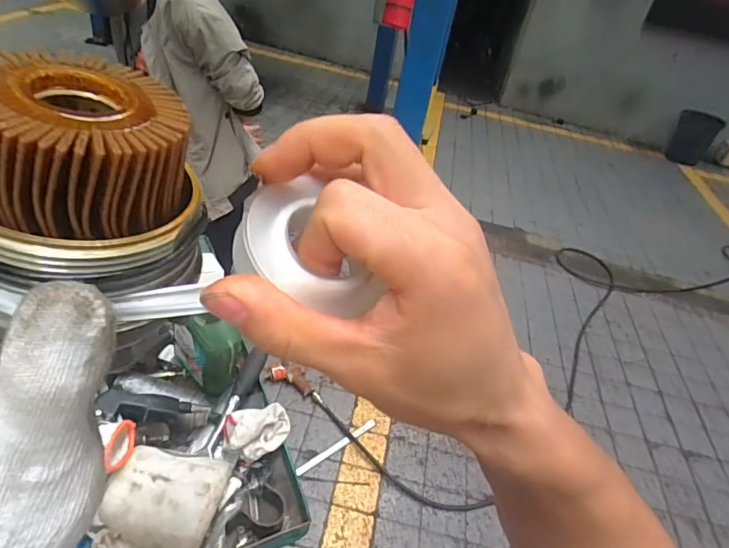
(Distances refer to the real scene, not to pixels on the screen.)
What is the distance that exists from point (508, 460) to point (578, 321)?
8.494 ft

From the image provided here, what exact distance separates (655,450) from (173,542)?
2016 millimetres

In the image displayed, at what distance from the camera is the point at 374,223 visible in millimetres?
164

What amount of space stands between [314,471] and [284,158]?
1646 mm

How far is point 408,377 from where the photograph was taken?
176 millimetres

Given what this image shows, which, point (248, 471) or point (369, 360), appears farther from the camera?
point (248, 471)

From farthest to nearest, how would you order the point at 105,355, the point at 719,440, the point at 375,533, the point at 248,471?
1. the point at 719,440
2. the point at 375,533
3. the point at 248,471
4. the point at 105,355

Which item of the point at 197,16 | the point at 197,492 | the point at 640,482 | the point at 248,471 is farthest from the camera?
the point at 640,482

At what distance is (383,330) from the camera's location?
0.174 m

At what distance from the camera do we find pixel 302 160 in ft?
0.613

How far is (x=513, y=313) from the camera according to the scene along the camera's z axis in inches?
105.78

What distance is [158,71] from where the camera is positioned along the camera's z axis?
1229 mm

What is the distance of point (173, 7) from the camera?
3.653ft

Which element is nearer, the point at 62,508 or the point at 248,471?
the point at 62,508

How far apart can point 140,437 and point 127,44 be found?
109.7 cm

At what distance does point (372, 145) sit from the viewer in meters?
0.180

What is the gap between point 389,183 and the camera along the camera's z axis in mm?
182

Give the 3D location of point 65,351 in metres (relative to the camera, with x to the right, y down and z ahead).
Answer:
(-0.092, 0.024, 0.146)

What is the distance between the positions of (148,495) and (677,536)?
1.977 m

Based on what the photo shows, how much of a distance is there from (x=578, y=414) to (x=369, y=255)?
2263 millimetres

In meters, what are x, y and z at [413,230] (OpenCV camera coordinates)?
(0.017, -0.015, 0.166)

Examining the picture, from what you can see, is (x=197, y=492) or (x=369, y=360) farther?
(x=197, y=492)

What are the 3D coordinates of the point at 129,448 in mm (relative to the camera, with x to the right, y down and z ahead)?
(-292, 216, 589)
